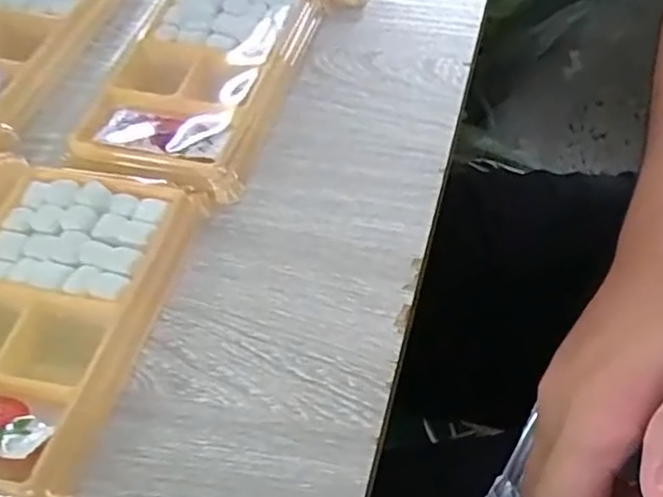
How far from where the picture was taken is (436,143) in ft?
0.975

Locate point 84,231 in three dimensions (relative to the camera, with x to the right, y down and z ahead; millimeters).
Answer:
(-91, -4, 280)

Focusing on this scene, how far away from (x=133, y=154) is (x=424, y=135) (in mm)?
122

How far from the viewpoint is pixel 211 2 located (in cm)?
35.5

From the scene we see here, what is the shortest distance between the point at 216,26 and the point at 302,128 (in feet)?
0.231

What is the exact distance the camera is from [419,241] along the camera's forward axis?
0.268m

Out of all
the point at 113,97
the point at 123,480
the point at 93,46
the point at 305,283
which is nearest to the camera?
the point at 123,480

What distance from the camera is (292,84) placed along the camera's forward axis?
1.088ft

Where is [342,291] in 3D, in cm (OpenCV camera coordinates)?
(0.5, 1.7, 25.9)

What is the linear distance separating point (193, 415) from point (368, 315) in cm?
7.1

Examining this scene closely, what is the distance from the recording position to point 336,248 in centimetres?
27.2

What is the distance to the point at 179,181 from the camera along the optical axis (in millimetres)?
291

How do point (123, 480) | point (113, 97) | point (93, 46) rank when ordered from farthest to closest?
point (93, 46) > point (113, 97) > point (123, 480)

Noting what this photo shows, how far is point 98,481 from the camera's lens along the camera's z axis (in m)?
0.230

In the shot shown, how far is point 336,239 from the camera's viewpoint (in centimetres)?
27.4

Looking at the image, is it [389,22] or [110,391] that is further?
[389,22]

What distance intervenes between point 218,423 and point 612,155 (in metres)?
0.765

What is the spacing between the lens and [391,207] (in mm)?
278

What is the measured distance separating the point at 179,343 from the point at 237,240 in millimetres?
50

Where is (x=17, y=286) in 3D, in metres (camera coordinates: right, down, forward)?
(-0.112, 0.016, 0.269)

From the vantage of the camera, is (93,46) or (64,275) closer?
(64,275)

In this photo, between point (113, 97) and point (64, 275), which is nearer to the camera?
point (64, 275)

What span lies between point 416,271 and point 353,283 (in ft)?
0.083
